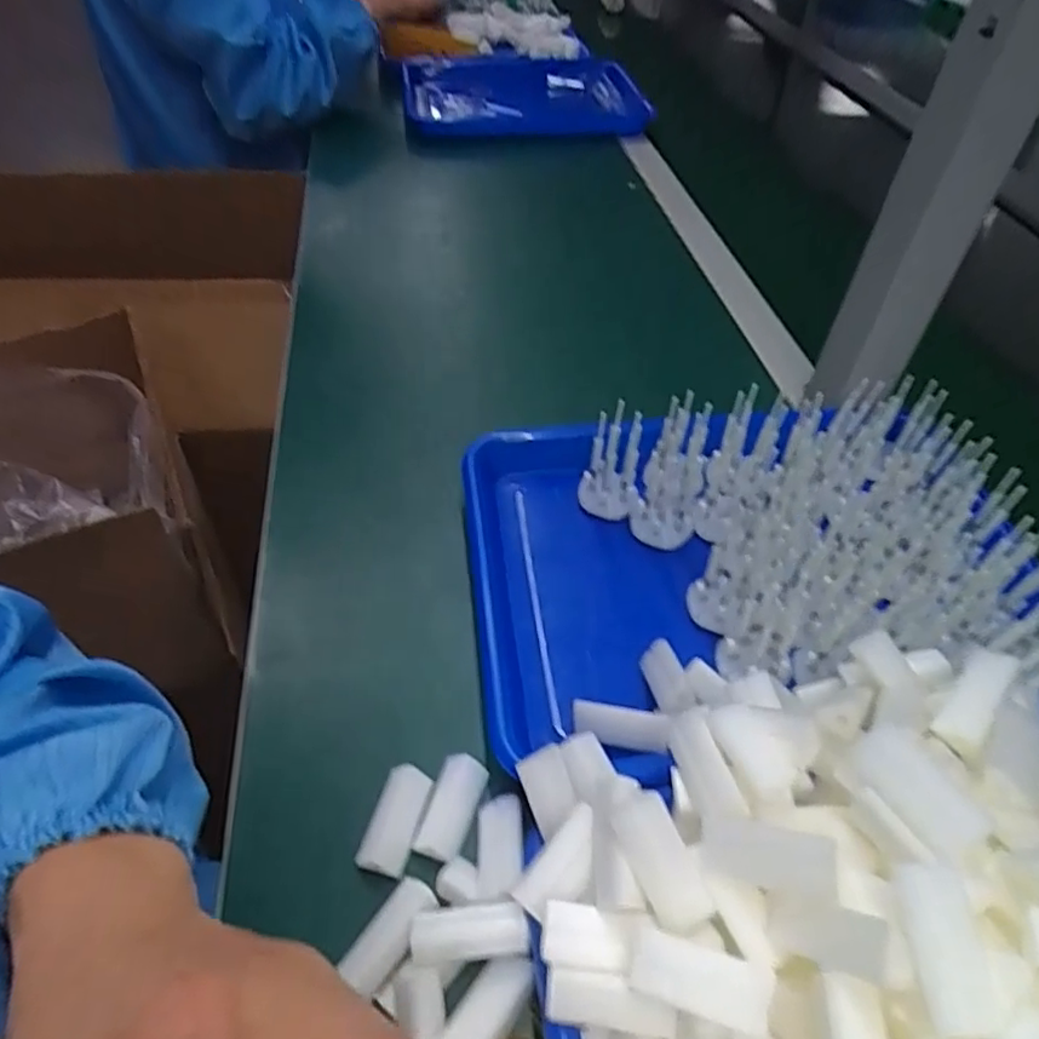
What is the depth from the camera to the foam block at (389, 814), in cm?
32.7
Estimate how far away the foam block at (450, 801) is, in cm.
32.9
